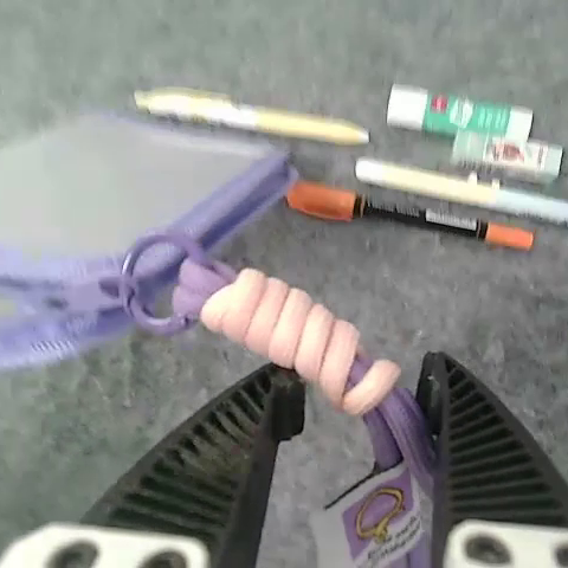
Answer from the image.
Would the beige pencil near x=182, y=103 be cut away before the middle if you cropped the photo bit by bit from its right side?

No

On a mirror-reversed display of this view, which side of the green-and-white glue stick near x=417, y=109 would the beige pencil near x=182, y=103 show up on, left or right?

Right

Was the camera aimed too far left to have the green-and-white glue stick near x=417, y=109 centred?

Yes

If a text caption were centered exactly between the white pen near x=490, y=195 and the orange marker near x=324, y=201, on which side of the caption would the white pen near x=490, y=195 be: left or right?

Right

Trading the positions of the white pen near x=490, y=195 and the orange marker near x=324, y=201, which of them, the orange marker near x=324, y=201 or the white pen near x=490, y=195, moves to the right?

The orange marker

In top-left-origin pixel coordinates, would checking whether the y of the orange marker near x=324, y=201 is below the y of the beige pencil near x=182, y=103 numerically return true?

No

